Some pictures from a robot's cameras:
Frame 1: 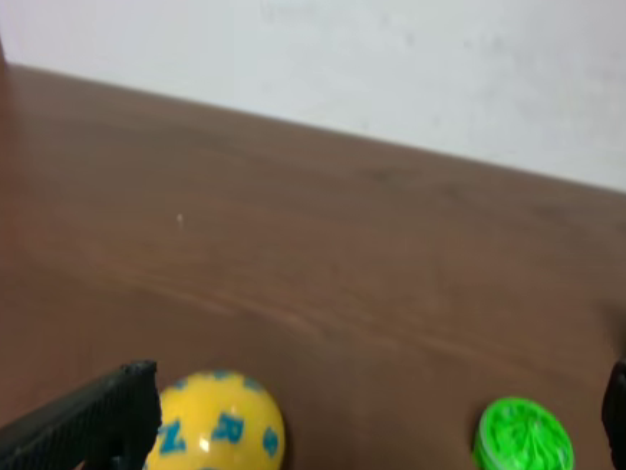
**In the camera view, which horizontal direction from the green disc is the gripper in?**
Left

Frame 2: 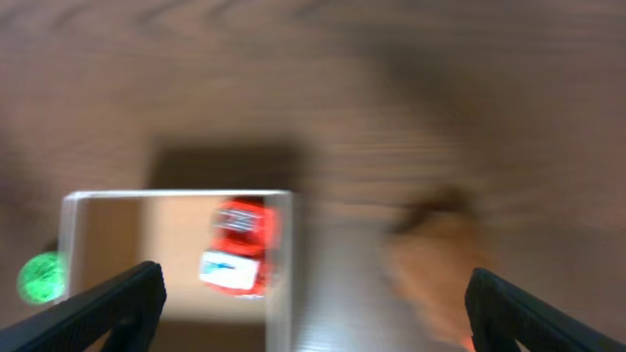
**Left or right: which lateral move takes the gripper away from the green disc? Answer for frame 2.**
Right

